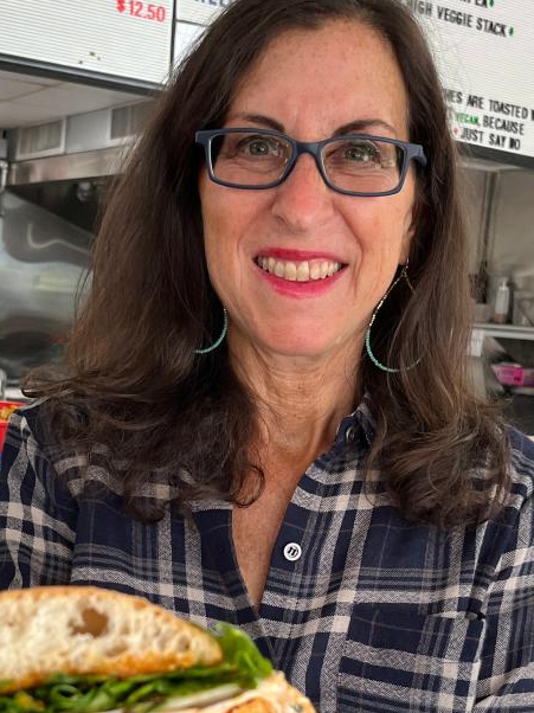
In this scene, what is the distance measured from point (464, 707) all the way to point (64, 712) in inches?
21.2

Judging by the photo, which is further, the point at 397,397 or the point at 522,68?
the point at 522,68

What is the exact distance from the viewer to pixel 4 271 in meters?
5.43

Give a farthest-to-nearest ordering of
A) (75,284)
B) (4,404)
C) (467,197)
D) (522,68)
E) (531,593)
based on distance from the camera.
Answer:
(75,284) → (522,68) → (4,404) → (467,197) → (531,593)

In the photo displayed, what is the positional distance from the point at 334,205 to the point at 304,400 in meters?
0.26

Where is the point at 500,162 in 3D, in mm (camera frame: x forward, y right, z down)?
(3958, 809, -666)

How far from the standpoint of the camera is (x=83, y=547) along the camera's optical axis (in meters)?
1.28

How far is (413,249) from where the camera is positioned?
155 cm

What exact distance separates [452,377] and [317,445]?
0.23m

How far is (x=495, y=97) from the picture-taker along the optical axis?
3.84 meters

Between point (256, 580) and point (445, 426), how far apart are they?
0.31m

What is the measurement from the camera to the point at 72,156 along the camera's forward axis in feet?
14.2

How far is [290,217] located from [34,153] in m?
3.76

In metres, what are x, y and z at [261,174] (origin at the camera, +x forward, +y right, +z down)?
(1.33, -0.01, -0.21)

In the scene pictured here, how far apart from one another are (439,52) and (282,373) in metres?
2.35

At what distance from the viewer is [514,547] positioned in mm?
1304

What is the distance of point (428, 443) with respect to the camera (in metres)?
1.36

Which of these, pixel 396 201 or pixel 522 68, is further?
pixel 522 68

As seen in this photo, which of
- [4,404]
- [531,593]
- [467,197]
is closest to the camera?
[531,593]

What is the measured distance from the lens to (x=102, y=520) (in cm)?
130

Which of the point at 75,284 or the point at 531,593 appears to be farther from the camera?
the point at 75,284

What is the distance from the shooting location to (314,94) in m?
1.34

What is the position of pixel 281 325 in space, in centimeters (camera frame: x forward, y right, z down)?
(127, 2, -3)
